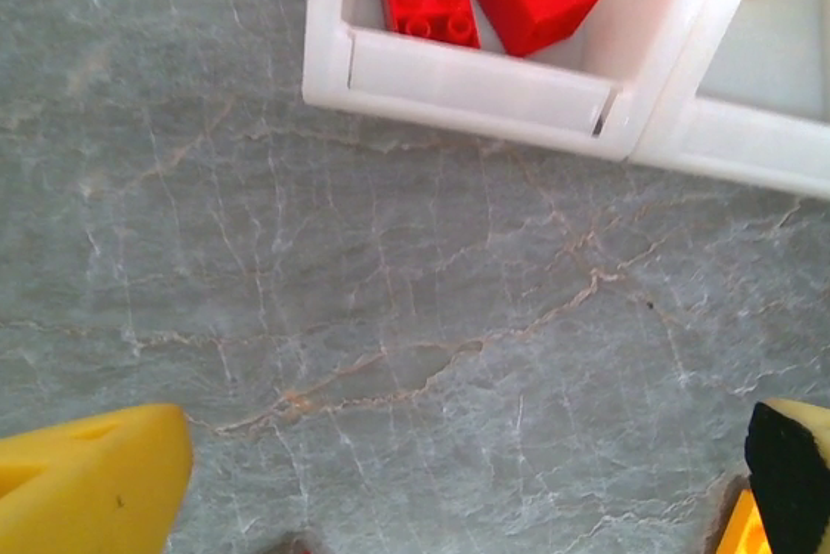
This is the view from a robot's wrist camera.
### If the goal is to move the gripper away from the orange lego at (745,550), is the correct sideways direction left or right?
Left

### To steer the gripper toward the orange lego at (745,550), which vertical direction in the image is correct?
Down

